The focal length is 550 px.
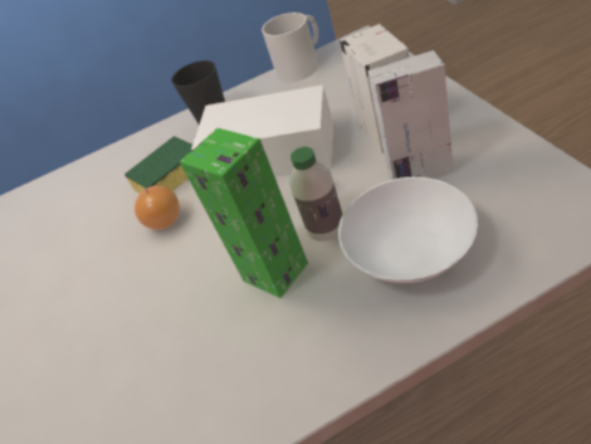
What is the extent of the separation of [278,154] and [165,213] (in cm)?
19.0

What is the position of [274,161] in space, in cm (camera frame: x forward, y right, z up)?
(84.7, -3.2, 9.4)

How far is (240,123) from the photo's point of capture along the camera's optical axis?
856mm

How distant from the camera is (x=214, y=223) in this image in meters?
0.652

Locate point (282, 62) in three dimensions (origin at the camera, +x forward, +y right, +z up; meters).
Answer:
(1.030, -0.025, 0.303)

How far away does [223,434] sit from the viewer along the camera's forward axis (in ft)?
1.956

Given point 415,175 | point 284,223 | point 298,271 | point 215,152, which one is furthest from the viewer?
point 415,175

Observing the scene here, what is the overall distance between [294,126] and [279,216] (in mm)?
215

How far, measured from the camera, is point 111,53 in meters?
1.194

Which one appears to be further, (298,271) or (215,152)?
(298,271)

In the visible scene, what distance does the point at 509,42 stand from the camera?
2.288 meters

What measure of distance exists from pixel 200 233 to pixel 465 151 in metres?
0.413

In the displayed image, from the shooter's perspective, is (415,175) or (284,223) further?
(415,175)

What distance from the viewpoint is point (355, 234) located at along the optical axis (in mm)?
706

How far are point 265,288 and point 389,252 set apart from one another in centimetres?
16.5

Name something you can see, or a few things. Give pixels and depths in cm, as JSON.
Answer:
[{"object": "box", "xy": [414, 116], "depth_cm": 69.4}, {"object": "sponge", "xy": [161, 166], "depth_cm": 90.5}, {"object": "bottle", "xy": [314, 195], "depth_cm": 68.7}, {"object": "cup", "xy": [199, 91], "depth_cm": 92.8}]

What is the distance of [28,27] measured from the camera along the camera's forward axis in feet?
3.615

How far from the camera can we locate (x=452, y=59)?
7.575 feet
